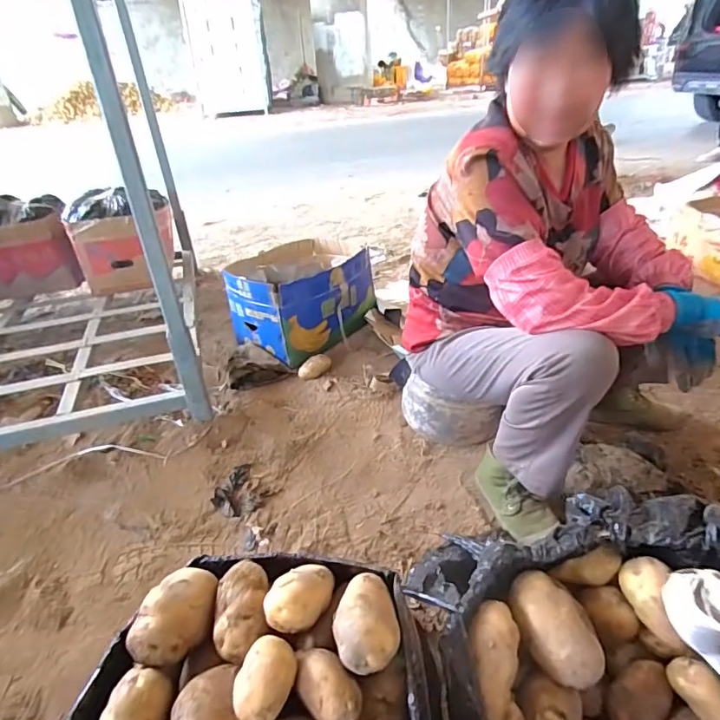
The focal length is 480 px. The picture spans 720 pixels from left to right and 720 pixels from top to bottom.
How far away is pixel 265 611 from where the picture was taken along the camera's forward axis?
0.547m

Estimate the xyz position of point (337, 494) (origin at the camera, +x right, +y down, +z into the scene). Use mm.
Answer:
(-53, 306, 1103)

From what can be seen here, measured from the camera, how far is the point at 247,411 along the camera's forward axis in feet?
4.397

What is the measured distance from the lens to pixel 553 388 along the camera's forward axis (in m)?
0.733

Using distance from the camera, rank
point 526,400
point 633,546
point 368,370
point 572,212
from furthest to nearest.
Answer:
1. point 368,370
2. point 572,212
3. point 526,400
4. point 633,546

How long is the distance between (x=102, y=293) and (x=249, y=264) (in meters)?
0.591

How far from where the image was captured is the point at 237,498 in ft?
3.526

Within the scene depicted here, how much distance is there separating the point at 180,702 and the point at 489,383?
0.651 meters

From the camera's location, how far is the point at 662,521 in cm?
66.1

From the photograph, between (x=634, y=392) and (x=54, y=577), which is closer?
(x=54, y=577)

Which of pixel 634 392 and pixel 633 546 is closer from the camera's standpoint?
pixel 633 546

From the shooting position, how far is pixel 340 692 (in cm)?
48.3

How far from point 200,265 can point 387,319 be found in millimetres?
1226

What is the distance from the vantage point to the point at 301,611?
0.538 m

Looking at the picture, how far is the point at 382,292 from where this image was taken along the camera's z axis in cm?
197.8

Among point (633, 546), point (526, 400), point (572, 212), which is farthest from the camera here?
point (572, 212)

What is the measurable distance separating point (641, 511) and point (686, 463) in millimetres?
627

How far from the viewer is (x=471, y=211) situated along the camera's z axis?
2.627 ft

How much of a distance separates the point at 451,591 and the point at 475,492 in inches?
14.06

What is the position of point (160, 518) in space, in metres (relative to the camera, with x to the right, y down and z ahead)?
(-0.435, 0.346, 1.054)

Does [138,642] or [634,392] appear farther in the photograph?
[634,392]

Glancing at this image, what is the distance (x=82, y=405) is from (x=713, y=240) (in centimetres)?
222.3

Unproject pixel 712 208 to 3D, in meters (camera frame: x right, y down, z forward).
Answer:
(1.493, -0.641, 2.042)
